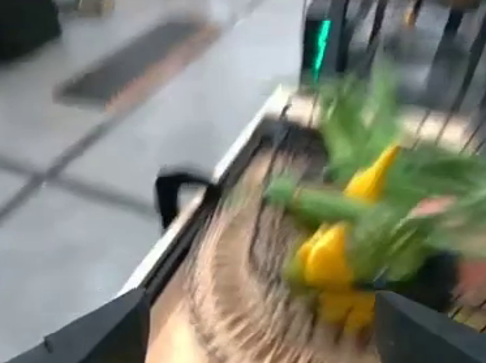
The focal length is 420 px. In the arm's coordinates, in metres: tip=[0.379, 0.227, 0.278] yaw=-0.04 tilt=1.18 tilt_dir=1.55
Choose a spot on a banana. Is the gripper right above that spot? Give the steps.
Banana: pixel (334, 254)
Going straight down, the gripper lands: below the picture
Gap right in the picture ~ 0.063 m
Gap up in the picture ~ 0.170 m
Picture right, in the arm's axes = (cos(yaw), sin(yaw)) = (cos(-0.04), sin(-0.04)) = (0.999, -0.040)
Picture up, in the arm's axes = (-sin(yaw), cos(yaw)) = (0.040, 0.999)
Move = gap right * picture right + gap up * picture up = 0.063 * (0.999, -0.040) + 0.170 * (0.040, 0.999) = (0.070, 0.167) m
Target = tip + move = (0.379, 0.227) + (0.070, 0.167) = (0.449, 0.394) m
Distance to move = sqrt(0.070**2 + 0.167**2) = 0.181 m
Lined up (within 0.02 m)? 0.181 >= 0.02, so no
